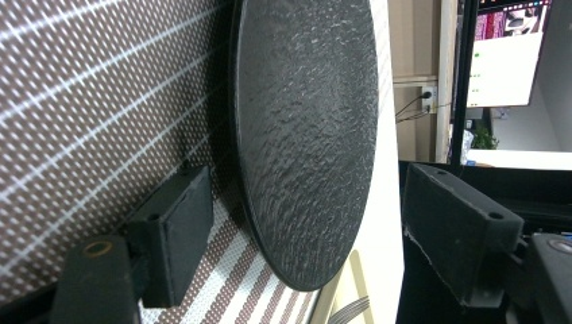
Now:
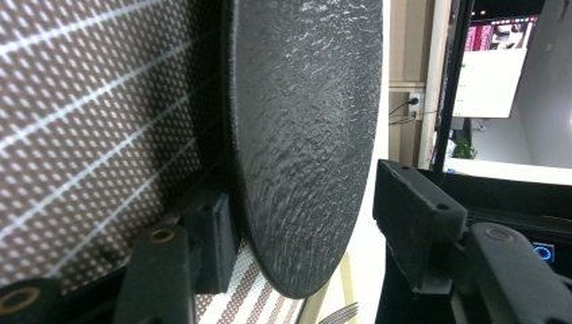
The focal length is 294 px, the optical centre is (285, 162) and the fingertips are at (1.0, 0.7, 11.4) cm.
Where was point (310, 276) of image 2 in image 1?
[317, 272]
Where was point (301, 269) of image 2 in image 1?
[308, 266]
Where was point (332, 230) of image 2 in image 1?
[337, 231]
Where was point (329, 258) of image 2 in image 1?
[335, 257]
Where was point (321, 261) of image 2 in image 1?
[328, 259]
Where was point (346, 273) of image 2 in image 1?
[357, 270]
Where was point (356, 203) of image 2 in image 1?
[360, 205]
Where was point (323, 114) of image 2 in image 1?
[322, 130]
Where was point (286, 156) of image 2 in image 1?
[289, 172]
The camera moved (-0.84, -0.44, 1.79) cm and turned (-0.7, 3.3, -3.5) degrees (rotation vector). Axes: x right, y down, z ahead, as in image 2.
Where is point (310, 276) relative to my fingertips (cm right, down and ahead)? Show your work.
Match in image 1: (317, 272)
Lens distortion: small
Without the rotation = (317, 272) rotated by (0.7, -3.3, 3.5) degrees = (293, 269)
Disparity in x = 293 - 310 = -17 px
Pixels from centre = 293 - 285 = 8 px
Depth = (focal length · move right - pixels from centre · move ahead) / disparity = (294 · (-0.84) - 8 · 1.79) / (-17) = (-246.96 - 14.32) / (-17) = -261.28 / (-17) = 15.4 cm
Right of the camera = (x - centre x) · depth / focal length = (310 - 285) · 15.4 / 294 = 1.3 cm
Down from the camera = (y - centre y) · depth / focal length = (276 - 162) · 15.4 / 294 = 6.0 cm
From the fingertips = (right, down, depth) - fingertips = (1.3, 6.0, 15.4) - (1.0, 0.7, 11.4) = (0.3, 5.3, 4.0) cm
Between the fingers? no
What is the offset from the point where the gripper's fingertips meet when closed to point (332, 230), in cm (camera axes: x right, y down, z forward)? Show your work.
Match in image 1: (337, 231)
Lens distortion: small
Without the rotation = (337, 231) rotated by (0.7, -3.3, 3.5) degrees = (315, 229)
Disparity in x = 315 - 332 = -17 px
Pixels from centre = 315 - 285 = 30 px
Depth = (focal length · move right - pixels from centre · move ahead) / disparity = (294 · (-0.84) - 30 · 1.79) / (-17) = (-246.96 - 53.7) / (-17) = -300.66 / (-17) = 17.7 cm
Right of the camera = (x - centre x) · depth / focal length = (332 - 285) · 17.7 / 294 = 2.8 cm
Down from the camera = (y - centre y) · depth / focal length = (230 - 162) · 17.7 / 294 = 4.1 cm
From the fingertips = (right, down, depth) - fingertips = (2.8, 4.1, 17.7) - (1.0, 0.7, 11.4) = (1.8, 3.4, 6.3) cm
Between the fingers? no
